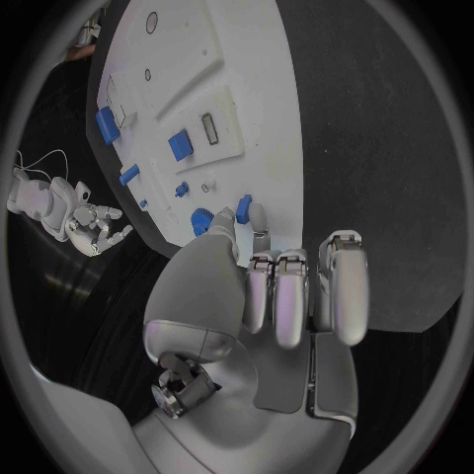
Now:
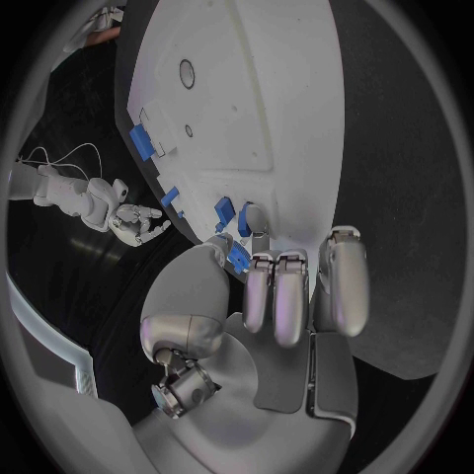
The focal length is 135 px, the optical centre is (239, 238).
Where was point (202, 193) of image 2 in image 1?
[160, 154]
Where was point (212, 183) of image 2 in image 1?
[168, 126]
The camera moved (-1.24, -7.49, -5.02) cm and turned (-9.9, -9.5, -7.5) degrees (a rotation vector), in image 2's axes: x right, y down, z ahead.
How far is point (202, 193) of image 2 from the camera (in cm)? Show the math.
Match in image 1: (160, 154)
Lens distortion: too large to triangulate
Estimated depth ~ 19.9 cm
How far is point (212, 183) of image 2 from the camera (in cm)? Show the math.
Match in image 1: (168, 126)
Lens distortion: too large to triangulate
Estimated depth ~ 16.1 cm
